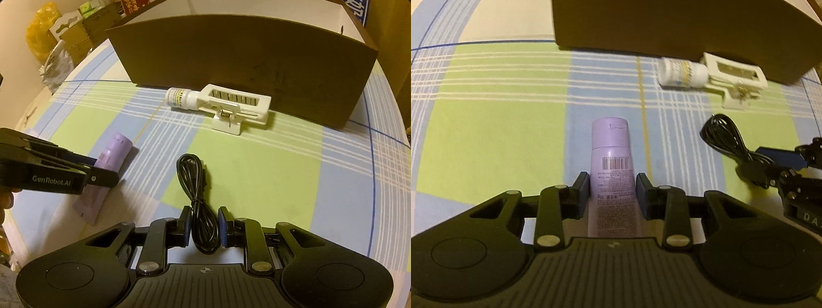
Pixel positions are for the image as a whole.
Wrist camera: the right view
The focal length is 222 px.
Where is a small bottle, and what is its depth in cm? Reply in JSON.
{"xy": [682, 74], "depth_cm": 19.9}
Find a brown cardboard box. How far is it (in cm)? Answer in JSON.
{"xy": [664, 4], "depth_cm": 16.2}
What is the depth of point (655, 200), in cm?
10.4
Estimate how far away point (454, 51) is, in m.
0.201
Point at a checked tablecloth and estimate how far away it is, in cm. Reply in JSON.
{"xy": [495, 126], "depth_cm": 17.9}
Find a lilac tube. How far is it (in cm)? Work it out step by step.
Location: (612, 173)
Endpoints: (590, 178), (633, 176)
Span in pixels = sqrt((633 - 590)**2 + (178 - 176)**2) = 43 px
Physical span ~ 2.9 cm
Distance = focal length * physical span / span in pixels = 222 * 2.9 / 43 = 15.0 cm
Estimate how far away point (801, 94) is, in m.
0.257
